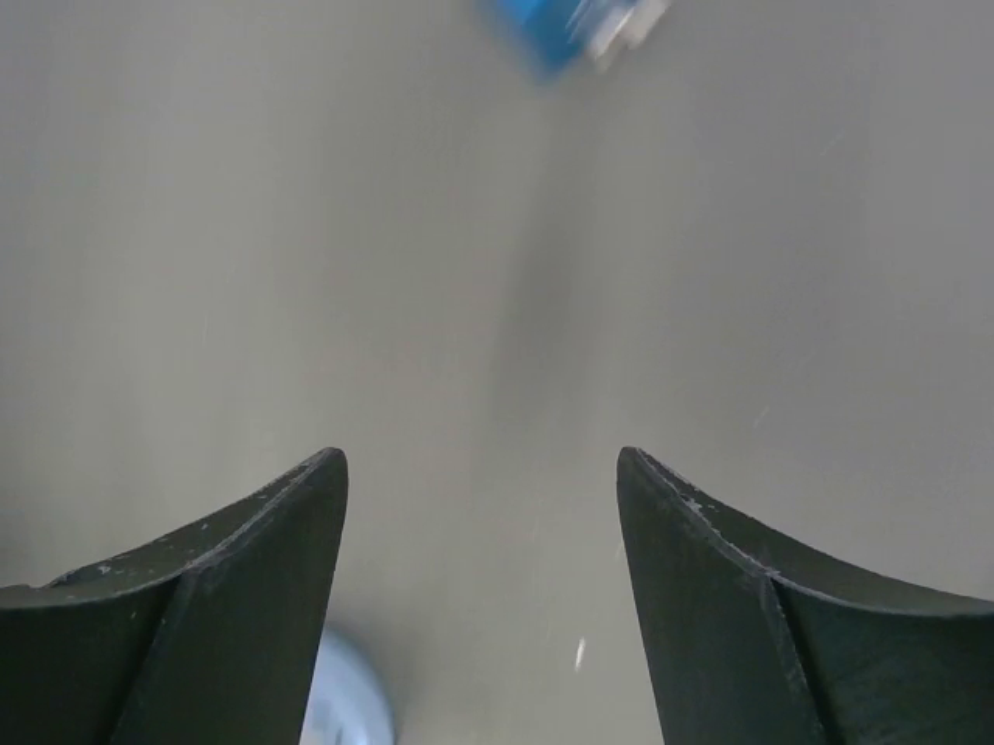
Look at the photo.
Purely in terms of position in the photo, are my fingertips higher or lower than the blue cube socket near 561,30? Lower
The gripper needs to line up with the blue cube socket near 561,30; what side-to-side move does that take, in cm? Right: 3.0 cm
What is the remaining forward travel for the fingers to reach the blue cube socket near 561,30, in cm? 17.9 cm
